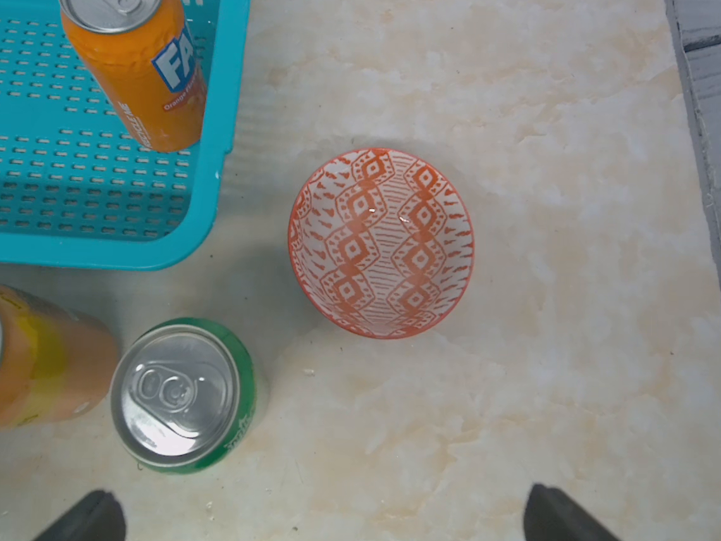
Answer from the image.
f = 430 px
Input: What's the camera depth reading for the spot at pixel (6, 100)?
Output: 30.1 cm
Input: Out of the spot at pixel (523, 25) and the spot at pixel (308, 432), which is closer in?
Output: The spot at pixel (308, 432)
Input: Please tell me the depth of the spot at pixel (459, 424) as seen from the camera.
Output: 30.0 cm
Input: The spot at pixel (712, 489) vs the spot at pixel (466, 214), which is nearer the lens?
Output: The spot at pixel (466, 214)
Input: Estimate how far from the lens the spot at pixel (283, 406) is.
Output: 28.6 cm
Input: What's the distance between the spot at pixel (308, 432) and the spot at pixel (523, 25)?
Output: 36.5 cm
